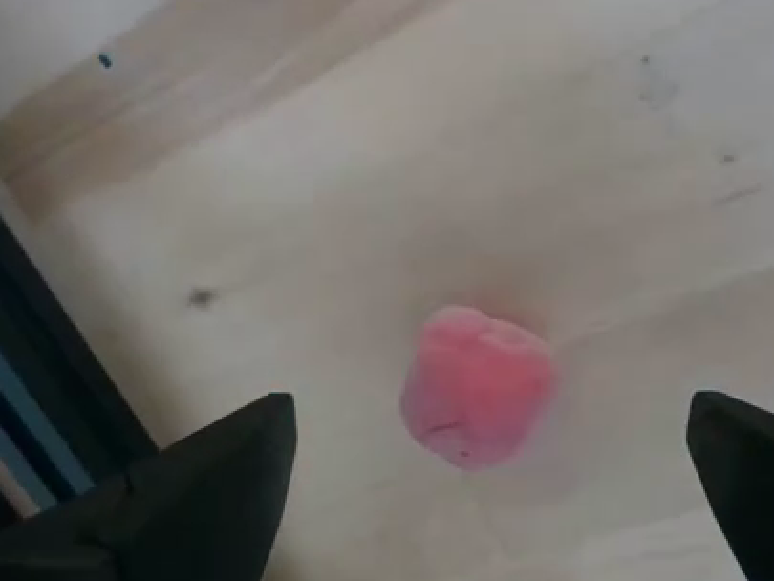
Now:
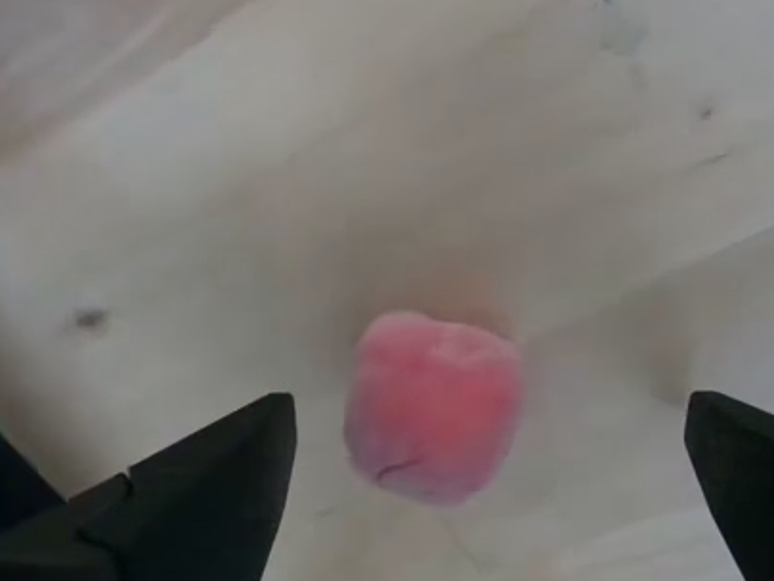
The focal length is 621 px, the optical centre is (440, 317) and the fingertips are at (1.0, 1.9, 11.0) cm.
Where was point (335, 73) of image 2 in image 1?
[425, 108]
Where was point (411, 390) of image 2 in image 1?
[462, 365]
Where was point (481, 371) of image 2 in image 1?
[521, 357]
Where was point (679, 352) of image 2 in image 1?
[697, 365]
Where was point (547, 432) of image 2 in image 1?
[575, 427]
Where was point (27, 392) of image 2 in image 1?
[144, 352]
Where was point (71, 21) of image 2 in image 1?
[224, 58]
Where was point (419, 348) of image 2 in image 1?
[472, 333]
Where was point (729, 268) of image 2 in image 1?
[746, 293]
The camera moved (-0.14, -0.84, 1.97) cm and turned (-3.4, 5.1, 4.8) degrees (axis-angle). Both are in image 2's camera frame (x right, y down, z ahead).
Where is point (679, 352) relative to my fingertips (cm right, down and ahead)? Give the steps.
Same point in image 1: (697, 365)
Lens distortion: small
Corrected for the turn = (697, 365) rotated by (3.4, -5.1, -4.8) degrees = (636, 308)
Disparity in y = 308 - 352 = -44 px
Pixels from centre = 308 - 317 = -9 px
Depth = (focal length × move down - pixels from centre × move ahead) / disparity = (621 × (-0.84) - (-9) × 1.97) / (-44) = (-521.64 - (-17.73)) / (-44) = -503.91 / (-44) = 11.5 cm
Right of the camera = (x - centre x) × depth / focal length = (679 - 440) × 11.5 / 621 = 4.4 cm
Down from the camera = (y - centre y) × depth / focal length = (352 - 317) × 11.5 / 621 = 0.6 cm
Offset = (right, down, depth) - fingertips = (4.4, 0.6, 11.5) - (1.0, 1.9, 11.0) = (3.4, -1.3, 0.5) cm
If I closed now, would that point be between the fingertips? maybe
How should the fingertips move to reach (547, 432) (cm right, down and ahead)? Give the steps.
Same point in image 1: (575, 427)
Lens distortion: small
Corrected for the turn = (575, 427) rotated by (3.4, -5.1, -4.8) degrees = (524, 379)
Disparity in y = 379 - 432 = -53 px
Pixels from centre = 379 - 317 = 62 px
Depth = (focal length × move down - pixels from centre × move ahead) / disparity = (621 × (-0.84) - 62 × 1.97) / (-53) = (-521.64 - 122.14) / (-53) = -643.78 / (-53) = 12.1 cm
Right of the camera = (x - centre x) × depth / focal length = (547 - 440) × 12.1 / 621 = 2.1 cm
Down from the camera = (y - centre y) × depth / focal length = (432 - 317) × 12.1 / 621 = 2.2 cm
Offset = (right, down, depth) - fingertips = (2.1, 2.2, 12.1) - (1.0, 1.9, 11.0) = (1.1, 0.3, 1.1) cm
If I closed now, would that point be between the fingertips? maybe
